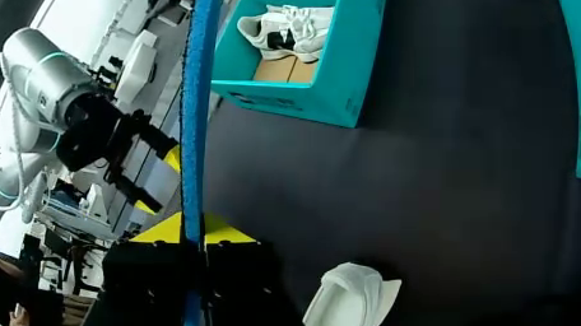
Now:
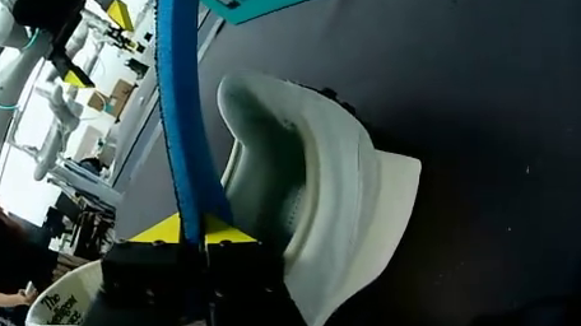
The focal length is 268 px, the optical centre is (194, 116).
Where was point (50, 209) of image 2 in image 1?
[26, 236]
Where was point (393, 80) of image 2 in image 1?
[386, 227]
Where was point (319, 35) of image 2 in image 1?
[336, 168]
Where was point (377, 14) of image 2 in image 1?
[382, 170]
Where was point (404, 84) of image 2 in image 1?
[392, 231]
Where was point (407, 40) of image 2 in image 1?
[399, 201]
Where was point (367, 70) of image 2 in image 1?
[371, 215]
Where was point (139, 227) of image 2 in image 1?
hidden
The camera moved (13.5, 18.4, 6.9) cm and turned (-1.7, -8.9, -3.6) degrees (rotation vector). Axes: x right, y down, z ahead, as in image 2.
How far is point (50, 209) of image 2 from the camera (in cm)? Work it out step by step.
Match in image 1: (26, 236)
Lens distortion: too large to triangulate
Depth ≈ 465.9 cm
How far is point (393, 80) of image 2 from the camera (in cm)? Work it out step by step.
Match in image 1: (386, 227)
Lens distortion: too large to triangulate
Depth ≈ 16.0 cm
